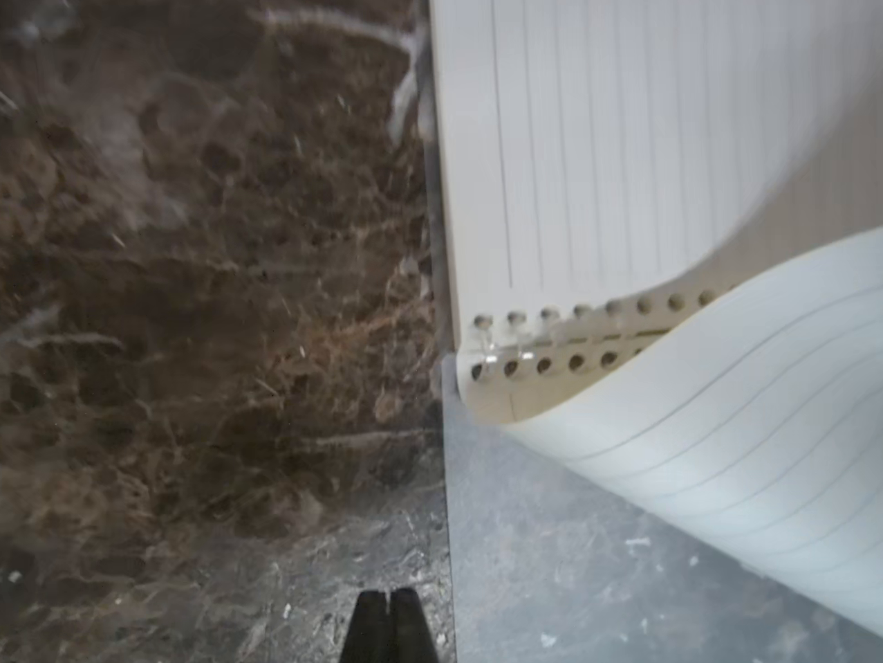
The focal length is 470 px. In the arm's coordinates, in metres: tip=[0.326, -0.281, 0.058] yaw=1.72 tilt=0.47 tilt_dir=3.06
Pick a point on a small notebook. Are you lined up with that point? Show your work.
Small notebook: at (746, 130)
Going straight down, the gripper lands at: (369, 537)
Error right in the picture ≈ 0.113 m
Error up in the picture ≈ 0.110 m
Picture right, in the arm's axes = (cos(yaw), sin(yaw)) = (cos(1.72), sin(1.72)) = (-0.149, 0.989)
Picture up, in the arm's axes = (-sin(yaw), cos(yaw)) = (-0.989, -0.149)
Move = error right · picture right + error up · picture up = 0.113 · (-0.149, 0.989) + 0.110 · (-0.989, -0.149) = (-0.126, 0.095) m
New position = tip + move = (0.326, -0.281) + (-0.126, 0.095) = (0.200, -0.186) m
Distance to move = √((-0.126)² + 0.095²) = 0.158 m
Lined up (within 0.02 m)? 0.158 ≥ 0.02, so no
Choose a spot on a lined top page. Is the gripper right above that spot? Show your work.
Lined top page: at (682, 89)
Going straight down, the gripper lands at: (369, 537)
Error right in the picture ≈ 0.092 m
Error up in the picture ≈ 0.121 m
Picture right, in the arm's axes = (cos(yaw), sin(yaw)) = (cos(1.72), sin(1.72)) = (-0.149, 0.989)
Picture up, in the arm's axes = (-sin(yaw), cos(yaw)) = (-0.989, -0.149)
Move = error right · picture right + error up · picture up = 0.092 · (-0.149, 0.989) + 0.121 · (-0.989, -0.149) = (-0.133, 0.073) m
New position = tip + move = (0.326, -0.281) + (-0.133, 0.073) = (0.193, -0.208) m
Distance to move = √((-0.133)² + 0.073²) = 0.152 m
Lined up (within 0.02 m)? 0.152 ≥ 0.02, so no
